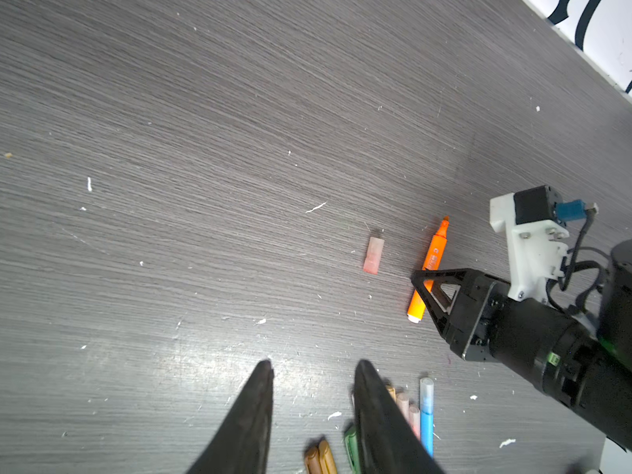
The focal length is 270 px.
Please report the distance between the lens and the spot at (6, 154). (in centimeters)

Approximately 18.2 cm.

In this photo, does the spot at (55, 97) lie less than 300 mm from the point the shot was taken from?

Yes.

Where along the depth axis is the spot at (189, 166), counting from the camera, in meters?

Approximately 0.224 m.

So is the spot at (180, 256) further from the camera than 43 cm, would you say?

No.

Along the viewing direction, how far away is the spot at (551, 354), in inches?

Approximately 7.5 in.

